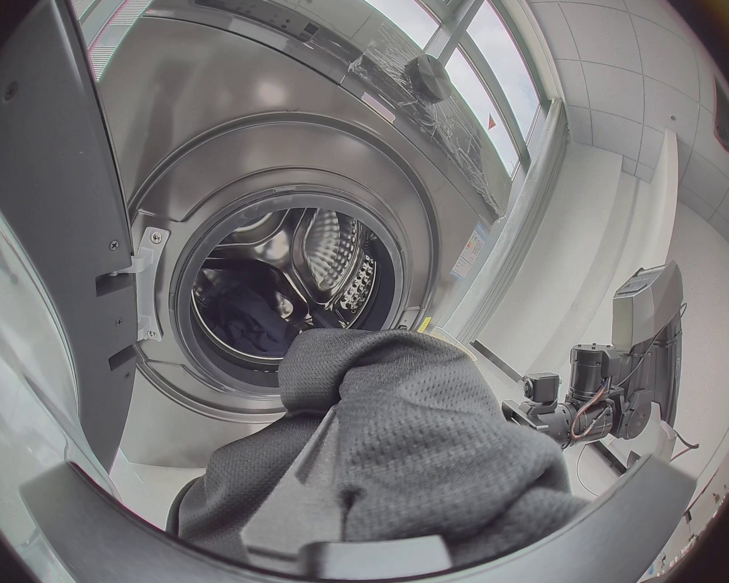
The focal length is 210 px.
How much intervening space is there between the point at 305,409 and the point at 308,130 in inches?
8.66

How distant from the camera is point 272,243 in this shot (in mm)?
460

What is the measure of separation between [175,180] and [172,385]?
263 millimetres

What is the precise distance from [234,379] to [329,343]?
0.266 m

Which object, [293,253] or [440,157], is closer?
[440,157]

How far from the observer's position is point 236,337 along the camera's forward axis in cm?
38.9

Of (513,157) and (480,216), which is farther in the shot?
(513,157)

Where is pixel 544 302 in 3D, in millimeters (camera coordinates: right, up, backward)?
(1821, -104, -1763)

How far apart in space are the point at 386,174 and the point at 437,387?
0.768ft

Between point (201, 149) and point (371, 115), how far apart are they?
16.2 centimetres

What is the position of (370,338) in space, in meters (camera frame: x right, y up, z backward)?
(0.003, -0.019, -0.085)

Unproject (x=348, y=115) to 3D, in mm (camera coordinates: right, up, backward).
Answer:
(-14, 170, -167)

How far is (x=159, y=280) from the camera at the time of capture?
0.511 feet

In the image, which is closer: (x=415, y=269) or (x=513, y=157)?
(x=415, y=269)

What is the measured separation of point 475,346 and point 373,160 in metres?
2.514

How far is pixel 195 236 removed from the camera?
15.8 cm

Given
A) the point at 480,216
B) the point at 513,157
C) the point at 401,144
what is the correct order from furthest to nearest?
the point at 513,157, the point at 480,216, the point at 401,144

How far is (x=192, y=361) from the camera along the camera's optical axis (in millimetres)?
211

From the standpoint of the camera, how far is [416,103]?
18.2 centimetres

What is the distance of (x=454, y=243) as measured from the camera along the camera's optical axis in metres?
0.339

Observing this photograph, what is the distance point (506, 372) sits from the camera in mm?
1935

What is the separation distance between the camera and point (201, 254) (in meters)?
0.167

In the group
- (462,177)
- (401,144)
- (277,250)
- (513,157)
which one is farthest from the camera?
(513,157)
